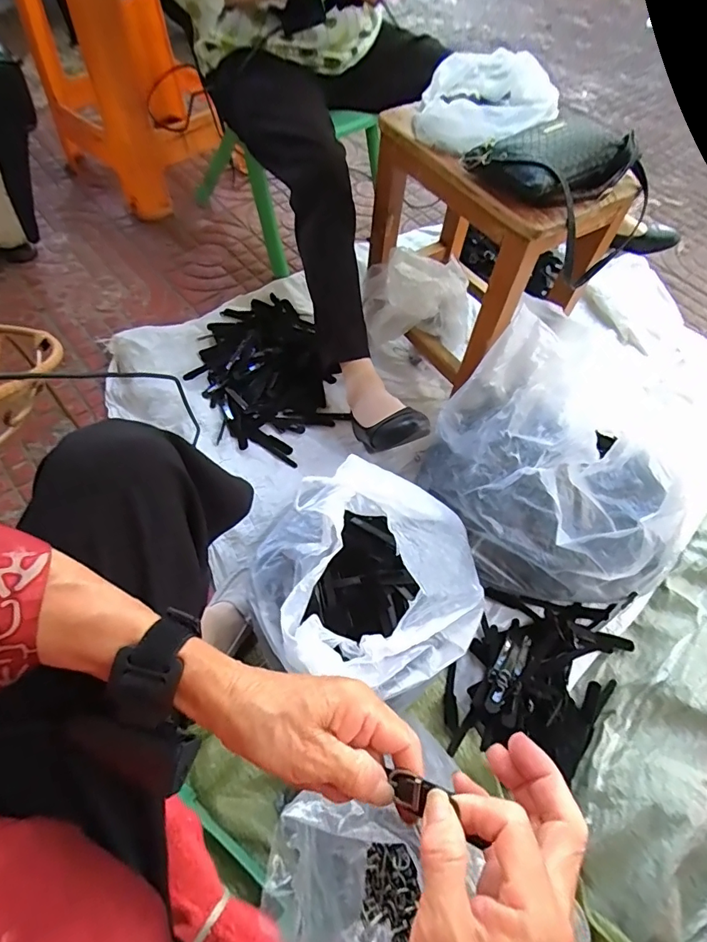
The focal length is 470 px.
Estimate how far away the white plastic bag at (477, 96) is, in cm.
63.8
